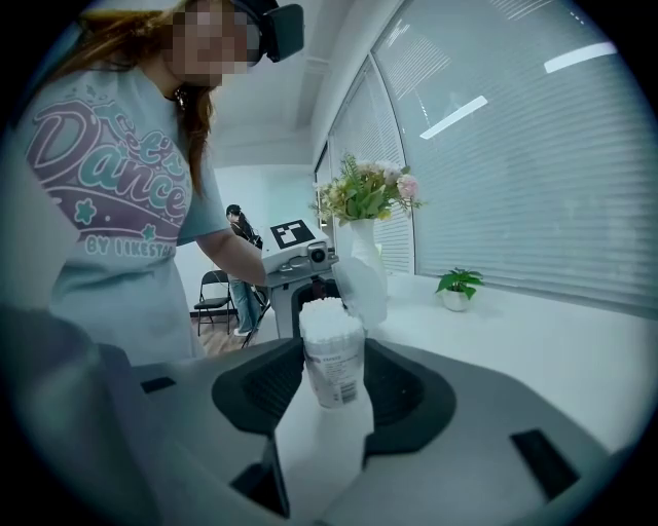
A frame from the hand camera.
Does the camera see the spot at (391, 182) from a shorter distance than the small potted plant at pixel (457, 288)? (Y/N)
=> N
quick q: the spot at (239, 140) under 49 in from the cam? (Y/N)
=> N
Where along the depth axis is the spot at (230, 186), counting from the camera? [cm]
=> 216.1 cm
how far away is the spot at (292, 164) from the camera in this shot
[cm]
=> 231.0 cm
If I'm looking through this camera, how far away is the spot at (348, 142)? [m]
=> 1.158 m
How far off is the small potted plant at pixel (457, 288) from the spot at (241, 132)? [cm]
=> 352.4 cm
